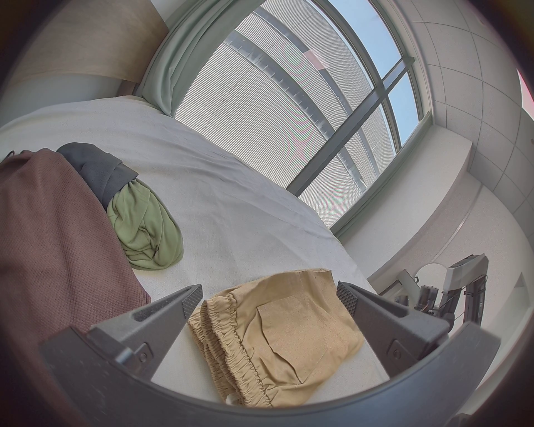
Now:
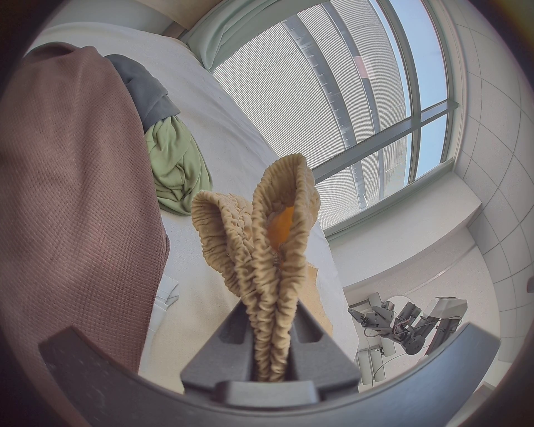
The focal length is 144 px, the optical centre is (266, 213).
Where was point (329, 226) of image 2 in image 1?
[336, 221]
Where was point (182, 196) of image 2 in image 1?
[152, 253]
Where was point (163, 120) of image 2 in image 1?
[119, 191]
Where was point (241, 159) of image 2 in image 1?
[215, 193]
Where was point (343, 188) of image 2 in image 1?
[338, 178]
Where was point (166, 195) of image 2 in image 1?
[138, 257]
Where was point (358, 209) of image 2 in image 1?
[359, 194]
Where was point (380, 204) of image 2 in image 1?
[377, 182]
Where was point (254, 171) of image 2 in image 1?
[232, 199]
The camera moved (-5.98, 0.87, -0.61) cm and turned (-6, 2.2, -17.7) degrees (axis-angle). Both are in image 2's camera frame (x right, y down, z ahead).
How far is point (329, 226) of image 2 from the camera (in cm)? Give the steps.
Match in image 1: (336, 221)
Lens distortion: small
Corrected for the turn = (336, 221) rotated by (6, -2.2, 17.7) degrees = (326, 226)
Shift in x = 326 - 329 = -3 px, too small to triangulate
Estimated depth ≈ 208.0 cm
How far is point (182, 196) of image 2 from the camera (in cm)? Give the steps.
Match in image 1: (152, 253)
Lens distortion: too large to triangulate
Estimated depth ≈ 15.8 cm
